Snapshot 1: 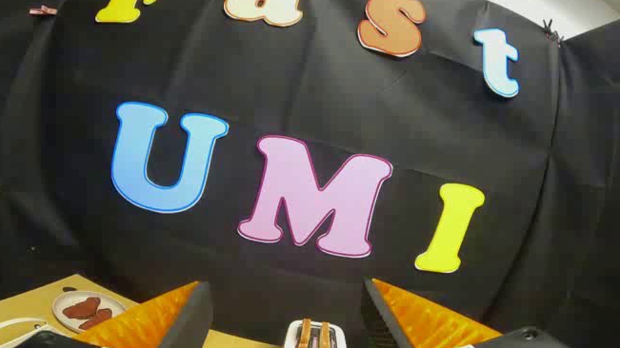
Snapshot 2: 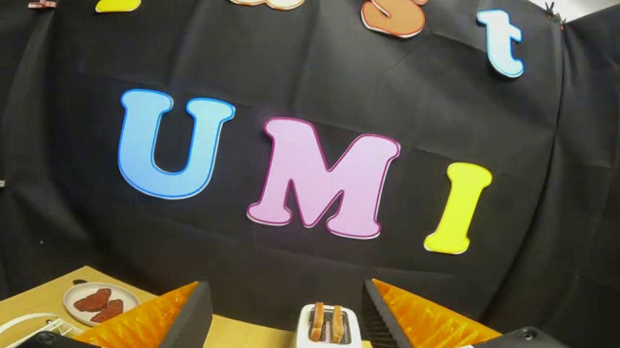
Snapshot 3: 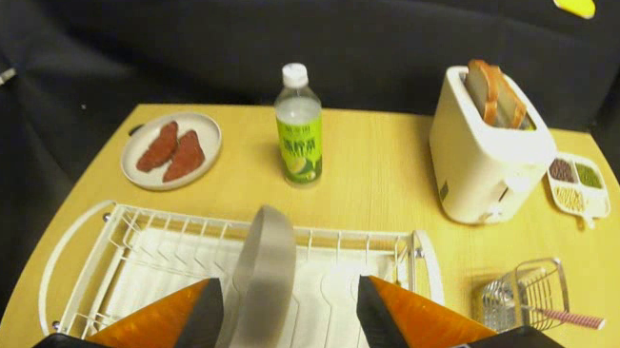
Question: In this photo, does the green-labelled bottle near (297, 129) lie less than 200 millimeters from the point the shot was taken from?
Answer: No.

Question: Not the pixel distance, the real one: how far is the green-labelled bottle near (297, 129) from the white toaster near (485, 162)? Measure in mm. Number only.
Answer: 224

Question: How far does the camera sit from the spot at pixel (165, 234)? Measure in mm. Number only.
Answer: 396

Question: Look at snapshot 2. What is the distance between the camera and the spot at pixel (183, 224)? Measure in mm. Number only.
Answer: 748

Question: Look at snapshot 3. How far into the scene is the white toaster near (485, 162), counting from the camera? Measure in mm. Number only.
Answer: 311

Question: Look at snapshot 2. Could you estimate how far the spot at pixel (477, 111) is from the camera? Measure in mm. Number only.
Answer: 781

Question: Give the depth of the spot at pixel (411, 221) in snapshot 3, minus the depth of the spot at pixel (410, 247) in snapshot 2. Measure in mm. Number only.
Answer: -388

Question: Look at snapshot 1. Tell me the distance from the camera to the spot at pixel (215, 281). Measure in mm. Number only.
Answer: 739

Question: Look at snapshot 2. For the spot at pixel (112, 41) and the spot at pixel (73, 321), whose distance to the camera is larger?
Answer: spot at pixel (112, 41)

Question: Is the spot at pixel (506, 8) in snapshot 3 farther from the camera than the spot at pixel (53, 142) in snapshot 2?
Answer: No.

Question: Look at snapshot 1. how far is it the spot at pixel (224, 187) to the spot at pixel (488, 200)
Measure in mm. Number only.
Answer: 739

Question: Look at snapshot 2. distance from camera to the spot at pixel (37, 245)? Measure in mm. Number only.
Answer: 734

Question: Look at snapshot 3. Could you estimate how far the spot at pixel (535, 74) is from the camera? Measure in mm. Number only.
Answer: 540

